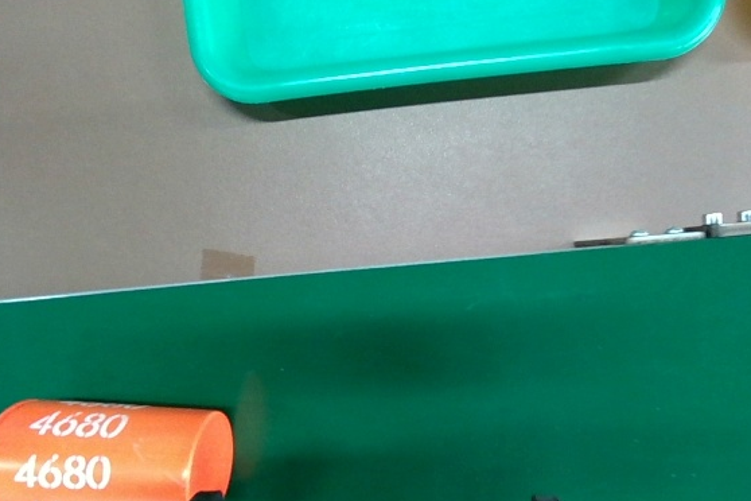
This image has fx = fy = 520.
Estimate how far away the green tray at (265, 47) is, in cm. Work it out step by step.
Physical span: about 23.6 cm
Edge pixels: (191, 48), (692, 48)
Apparent span = 692 - 191 = 501 px
Distance = focal length * physical span / apparent span = 520 * 23.6 / 501 = 24.5 cm
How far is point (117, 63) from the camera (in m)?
0.272
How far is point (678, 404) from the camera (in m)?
0.218
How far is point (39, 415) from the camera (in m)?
0.203
